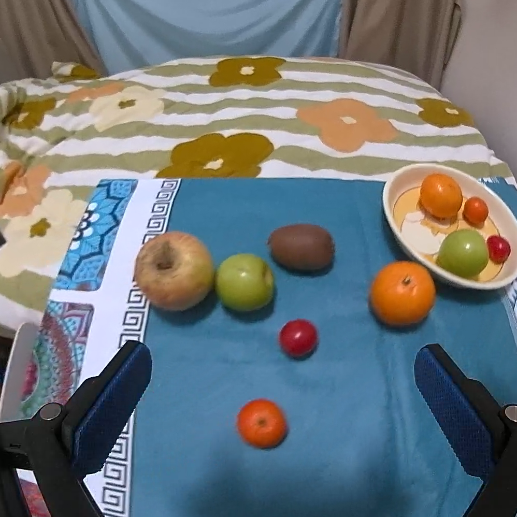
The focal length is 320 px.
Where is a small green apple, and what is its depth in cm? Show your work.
Position in the image: (244, 284)
Edges: (215, 282), (273, 282)
Apparent span = 273 − 215 = 58 px
Physical span ≈ 5.1 cm
Depth = focal length × physical span ÷ apparent span = 320 × 5.1 ÷ 58 = 28.1 cm
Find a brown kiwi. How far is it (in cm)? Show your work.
Position in the image: (296, 246)
Edges: (269, 247), (334, 247)
Apparent span = 334 − 269 = 65 px
Physical span ≈ 6.4 cm
Depth = focal length × physical span ÷ apparent span = 320 × 6.4 ÷ 65 = 31.5 cm
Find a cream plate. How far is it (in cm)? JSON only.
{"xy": [405, 178], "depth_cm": 39.1}
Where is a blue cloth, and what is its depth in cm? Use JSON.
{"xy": [149, 5], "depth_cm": 105.3}
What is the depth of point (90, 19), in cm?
101.5
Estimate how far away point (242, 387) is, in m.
0.25
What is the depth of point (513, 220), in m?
0.35
